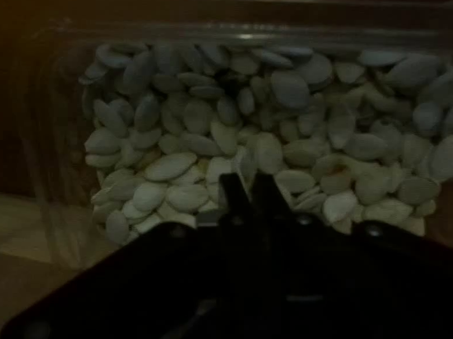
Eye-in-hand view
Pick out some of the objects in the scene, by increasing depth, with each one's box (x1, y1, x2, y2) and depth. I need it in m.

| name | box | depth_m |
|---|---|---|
| white pumpkin seed | [334, 61, 365, 84] | 0.164 |
| white pumpkin seed | [250, 48, 294, 68] | 0.167 |
| white pumpkin seed | [270, 70, 309, 110] | 0.167 |
| white pumpkin seed | [230, 53, 260, 75] | 0.170 |
| white pumpkin seed | [343, 134, 387, 161] | 0.172 |
| white pumpkin seed | [117, 51, 156, 95] | 0.174 |
| white pumpkin seed | [237, 87, 255, 116] | 0.175 |
| white pumpkin seed | [96, 44, 131, 69] | 0.175 |
| white pumpkin seed | [254, 132, 284, 175] | 0.180 |
| white pumpkin seed | [183, 98, 214, 135] | 0.181 |
| white pumpkin seed | [322, 190, 358, 224] | 0.181 |
| white pumpkin seed | [275, 169, 316, 194] | 0.182 |
| white pumpkin seed | [93, 100, 128, 138] | 0.183 |
| white pumpkin seed | [180, 132, 221, 156] | 0.185 |
| white pumpkin seed | [145, 152, 198, 182] | 0.192 |
| white pumpkin seed | [166, 184, 209, 213] | 0.194 |
| white pumpkin seed | [105, 210, 129, 244] | 0.205 |

